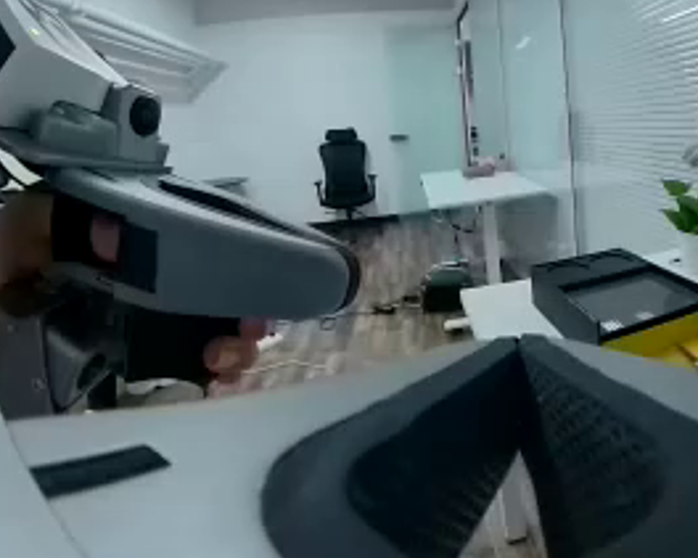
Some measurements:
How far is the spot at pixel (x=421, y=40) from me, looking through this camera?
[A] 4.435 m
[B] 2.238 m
[A] 4.435 m
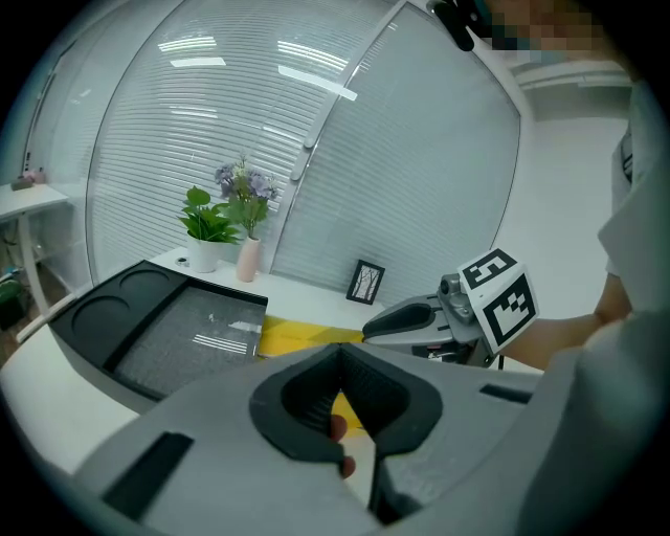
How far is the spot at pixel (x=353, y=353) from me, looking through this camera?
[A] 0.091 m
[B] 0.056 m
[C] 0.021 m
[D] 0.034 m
[A] 0.091 m
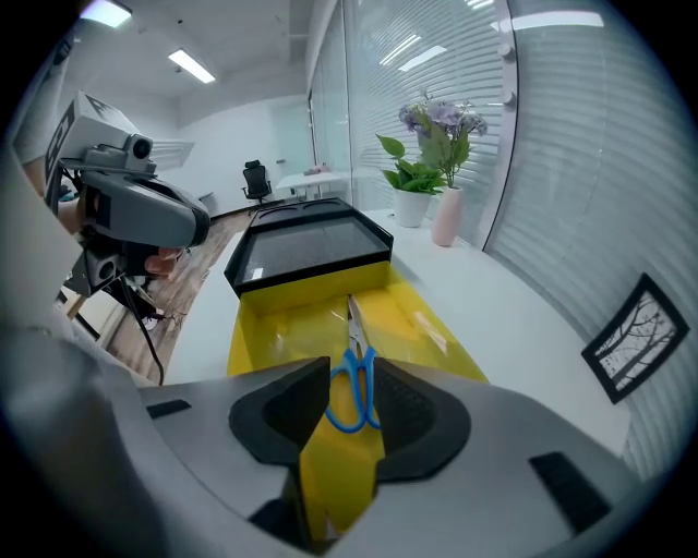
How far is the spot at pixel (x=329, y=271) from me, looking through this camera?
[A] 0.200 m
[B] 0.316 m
[A] 0.200 m
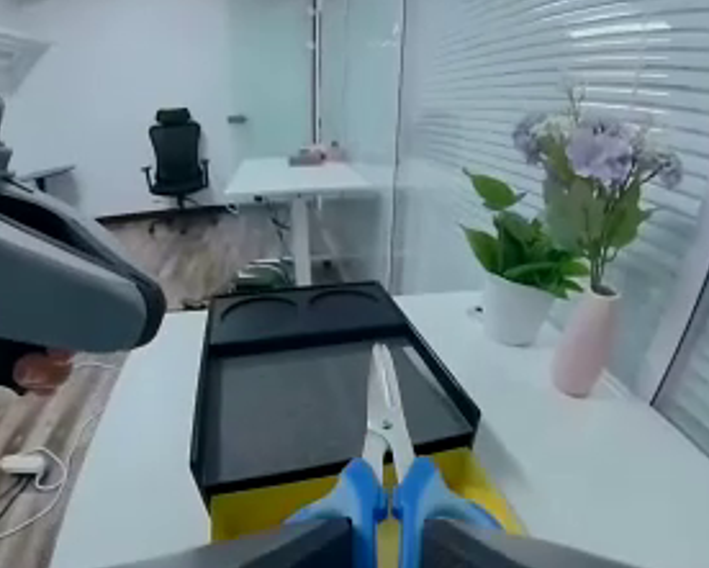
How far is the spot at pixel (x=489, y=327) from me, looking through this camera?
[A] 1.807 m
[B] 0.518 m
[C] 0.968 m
[B] 0.518 m
